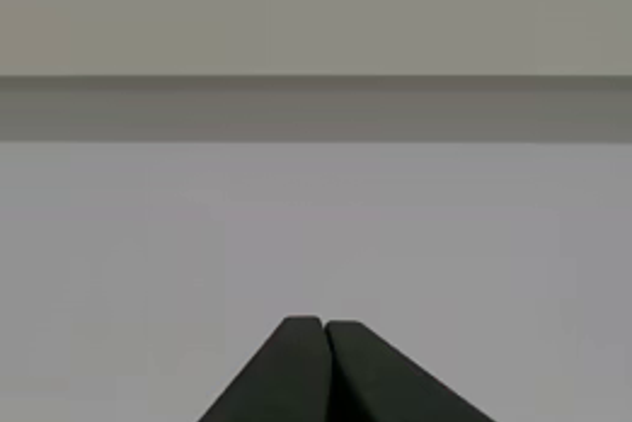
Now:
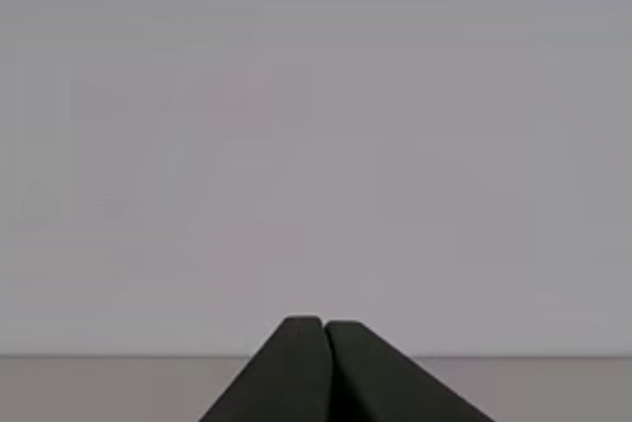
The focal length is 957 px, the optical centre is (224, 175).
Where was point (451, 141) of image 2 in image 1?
[460, 309]
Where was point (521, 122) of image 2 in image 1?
[533, 291]
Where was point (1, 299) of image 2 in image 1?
out of view
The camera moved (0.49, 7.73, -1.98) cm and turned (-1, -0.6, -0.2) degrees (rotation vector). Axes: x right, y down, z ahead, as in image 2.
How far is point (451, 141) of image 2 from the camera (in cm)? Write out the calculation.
Match in image 1: (460, 309)
Lens distortion: small
Without the rotation = (460, 309) rotated by (1, 0.6, 0.2) degrees = (470, 293)
Parallax in y = 293 − 141 = 152 px
Pixels from centre = 293 − 175 = 118 px
Depth = (focal length × move down − pixels from centre × move ahead) / parallax = (957 × 7.73 − 118 × (-1.98)) / 152 = (7397.61 − (-233.64)) / 152 = 7631.25 / 152 = 50.2 cm
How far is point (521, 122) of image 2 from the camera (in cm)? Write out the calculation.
Match in image 1: (533, 291)
Lens distortion: small
Without the rotation = (533, 291) rotated by (1, 0.6, 0.2) degrees = (543, 276)
Parallax in y = 276 − 122 = 154 px
Pixels from centre = 276 − 175 = 101 px
Depth = (focal length × move down − pixels from centre × move ahead) / parallax = (957 × 7.73 − 101 × (-1.98)) / 154 = (7397.61 − (-199.98)) / 154 = 7597.59 / 154 = 49.3 cm
